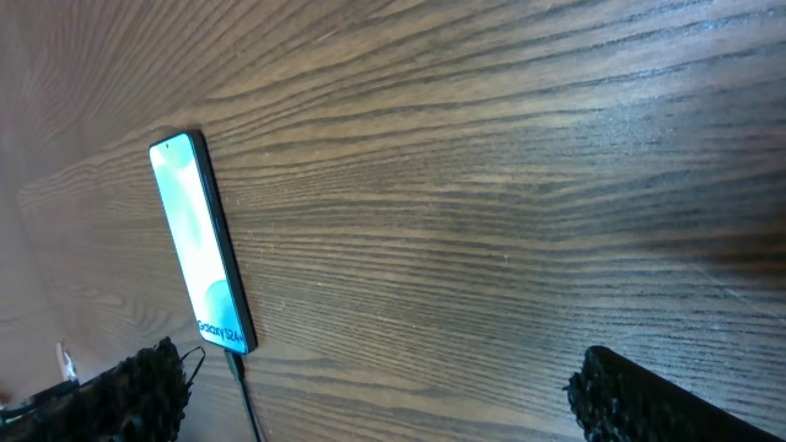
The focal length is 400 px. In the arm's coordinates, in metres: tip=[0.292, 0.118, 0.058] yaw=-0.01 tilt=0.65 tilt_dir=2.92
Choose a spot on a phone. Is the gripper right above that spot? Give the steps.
Phone: pixel (178, 152)
Spot straight below the gripper: (500, 270)
Gap right in the image ≈ -0.224 m
Gap up in the image ≈ 0.026 m
Image right, in the arm's axes = (cos(yaw), sin(yaw)) = (cos(-0.01), sin(-0.01)) = (1.000, -0.010)
Image up, in the arm's axes = (-sin(yaw), cos(yaw)) = (0.010, 1.000)
Move = gap right * image right + gap up * image up = -0.224 * (1.000, -0.010) + 0.026 * (0.010, 1.000) = (-0.224, 0.028) m
New position = tip + move = (0.292, 0.118) + (-0.224, 0.028) = (0.068, 0.146) m
Length of the move = sqrt((-0.224)^2 + 0.028^2) = 0.226 m
Lined up (within 0.02 m)? 0.226 >= 0.02, so no
